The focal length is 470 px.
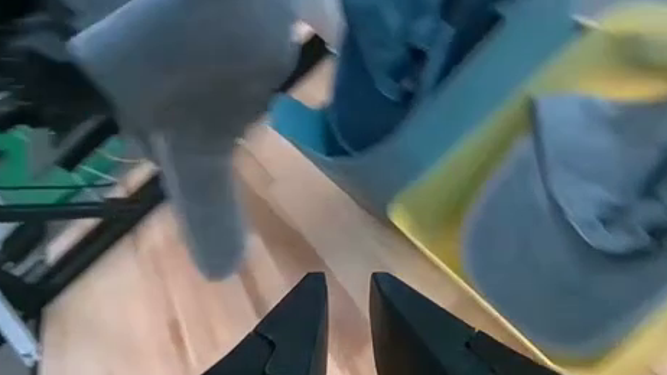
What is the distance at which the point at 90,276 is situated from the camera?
28.17 inches

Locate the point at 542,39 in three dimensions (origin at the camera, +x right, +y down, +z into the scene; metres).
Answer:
(0.163, -0.115, 0.379)

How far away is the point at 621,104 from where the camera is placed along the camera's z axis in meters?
0.381

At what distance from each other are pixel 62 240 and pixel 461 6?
0.790m

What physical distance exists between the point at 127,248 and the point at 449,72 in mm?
560

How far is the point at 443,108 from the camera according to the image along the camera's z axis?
350mm

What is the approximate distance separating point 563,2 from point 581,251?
0.648 ft

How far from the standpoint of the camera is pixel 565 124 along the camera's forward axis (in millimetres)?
369

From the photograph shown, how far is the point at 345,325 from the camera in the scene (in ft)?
1.331

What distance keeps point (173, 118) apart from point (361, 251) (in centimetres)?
30.5

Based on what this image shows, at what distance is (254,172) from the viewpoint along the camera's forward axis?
651 mm

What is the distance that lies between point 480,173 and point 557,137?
0.063 metres

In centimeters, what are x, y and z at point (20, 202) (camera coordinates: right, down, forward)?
(-45.6, 2.2, 65.4)

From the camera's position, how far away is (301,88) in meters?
0.733

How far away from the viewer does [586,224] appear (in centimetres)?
33.1

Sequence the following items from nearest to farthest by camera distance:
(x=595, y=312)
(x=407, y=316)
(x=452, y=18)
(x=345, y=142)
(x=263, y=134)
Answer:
1. (x=407, y=316)
2. (x=595, y=312)
3. (x=452, y=18)
4. (x=345, y=142)
5. (x=263, y=134)

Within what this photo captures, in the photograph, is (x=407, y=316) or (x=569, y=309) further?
(x=569, y=309)

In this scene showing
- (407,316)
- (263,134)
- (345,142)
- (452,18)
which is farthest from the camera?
(263,134)

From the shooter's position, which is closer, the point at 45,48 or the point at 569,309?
the point at 45,48

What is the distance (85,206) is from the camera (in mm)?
700

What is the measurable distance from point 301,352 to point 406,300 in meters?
0.028

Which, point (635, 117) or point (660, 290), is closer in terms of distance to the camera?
point (660, 290)

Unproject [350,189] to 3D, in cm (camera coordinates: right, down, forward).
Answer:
(1.4, 0.2, 42.5)
